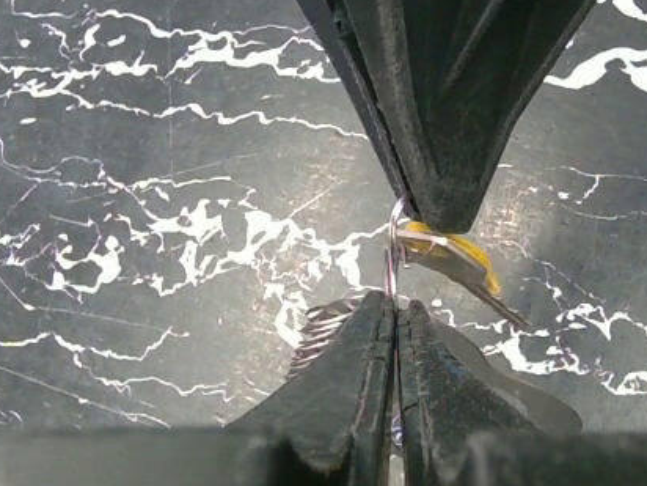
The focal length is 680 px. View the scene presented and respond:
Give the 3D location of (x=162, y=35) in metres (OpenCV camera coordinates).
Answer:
(-0.092, -0.120, 0.403)

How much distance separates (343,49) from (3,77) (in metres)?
0.369

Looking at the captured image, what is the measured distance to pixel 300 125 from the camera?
0.349 meters

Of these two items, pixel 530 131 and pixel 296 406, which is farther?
pixel 530 131

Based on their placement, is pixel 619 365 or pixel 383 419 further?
pixel 619 365

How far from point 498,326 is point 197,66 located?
0.222m

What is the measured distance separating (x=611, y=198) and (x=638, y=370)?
74mm

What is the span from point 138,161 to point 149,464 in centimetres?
35.8

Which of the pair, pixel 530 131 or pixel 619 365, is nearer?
pixel 619 365

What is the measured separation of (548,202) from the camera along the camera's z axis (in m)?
0.291

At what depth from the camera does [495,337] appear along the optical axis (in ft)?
0.919

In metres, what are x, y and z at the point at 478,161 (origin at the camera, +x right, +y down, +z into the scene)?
(0.034, -0.018, 0.147)

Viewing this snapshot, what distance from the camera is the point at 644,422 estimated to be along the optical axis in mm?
249

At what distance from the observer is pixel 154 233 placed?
35.7 cm

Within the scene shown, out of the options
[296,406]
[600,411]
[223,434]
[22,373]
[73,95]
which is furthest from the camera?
[73,95]

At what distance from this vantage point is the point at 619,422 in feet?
0.829

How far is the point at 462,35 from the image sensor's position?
127mm

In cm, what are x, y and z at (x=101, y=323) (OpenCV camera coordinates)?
(-10.8, 3.9, 35.0)

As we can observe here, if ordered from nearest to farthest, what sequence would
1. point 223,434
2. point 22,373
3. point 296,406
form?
point 223,434
point 296,406
point 22,373

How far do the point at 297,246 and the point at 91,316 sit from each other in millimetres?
111

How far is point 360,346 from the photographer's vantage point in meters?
0.109

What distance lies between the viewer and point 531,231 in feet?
0.951

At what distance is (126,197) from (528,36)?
0.276 meters
